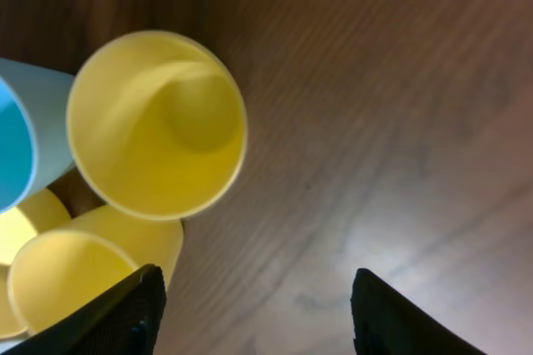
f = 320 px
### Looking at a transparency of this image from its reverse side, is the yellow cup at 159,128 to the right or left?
right

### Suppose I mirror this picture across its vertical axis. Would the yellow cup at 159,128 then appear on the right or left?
right

